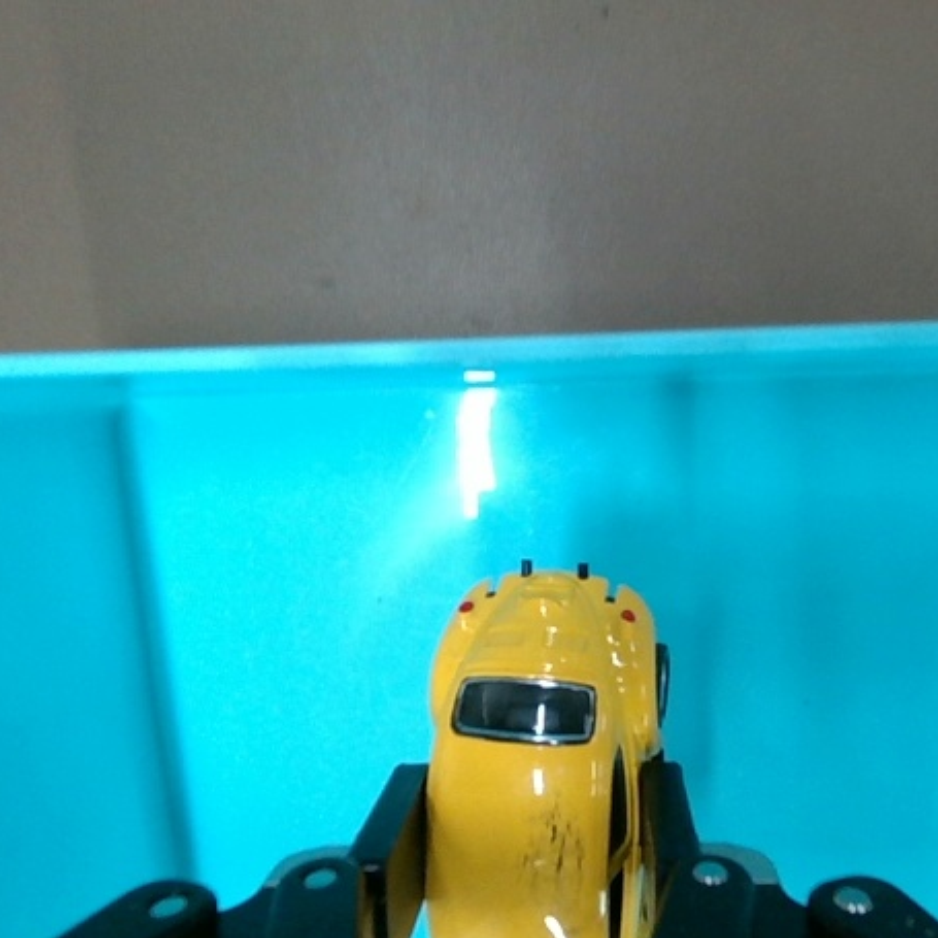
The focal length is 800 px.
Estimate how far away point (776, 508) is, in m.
0.232
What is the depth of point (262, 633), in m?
0.247
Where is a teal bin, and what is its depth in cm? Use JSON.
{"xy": [930, 555], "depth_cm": 23.4}
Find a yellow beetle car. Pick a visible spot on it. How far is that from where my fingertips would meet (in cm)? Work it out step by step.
Where the fingertips would meet: at (535, 805), depth ≈ 16.4 cm
Yellow beetle car: at (549, 671), depth ≈ 14.5 cm
Ahead = object depth - fingertip depth = 14.5 - 16.4 = -1.9 cm
Right of the fingertips ≈ 0.4 cm
Down from the fingertips ≈ -3.2 cm
Straight-line distance = √(ahead² + right² + down²) = √((-1.9)² + 0.4² + (-3.2)²) = 3.7 cm
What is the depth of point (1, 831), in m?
0.193
